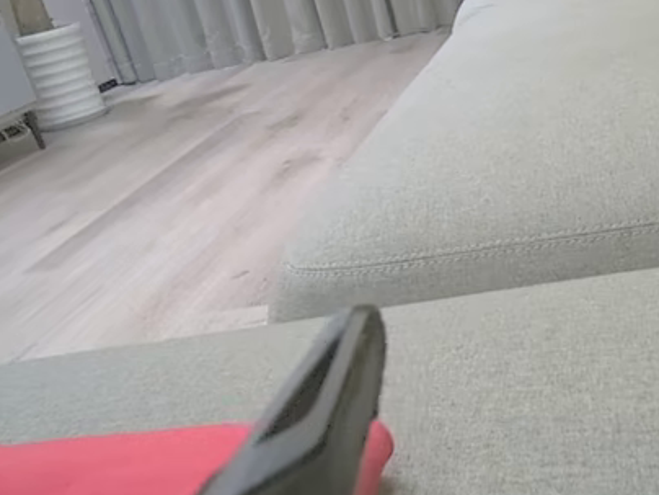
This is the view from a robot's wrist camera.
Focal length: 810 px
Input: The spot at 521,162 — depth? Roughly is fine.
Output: 63 centimeters
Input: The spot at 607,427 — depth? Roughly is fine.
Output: 27 centimeters
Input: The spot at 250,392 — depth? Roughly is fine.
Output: 38 centimeters
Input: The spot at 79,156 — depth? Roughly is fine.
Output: 290 centimeters
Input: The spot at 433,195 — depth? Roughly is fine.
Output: 64 centimeters
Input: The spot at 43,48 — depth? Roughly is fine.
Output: 332 centimeters
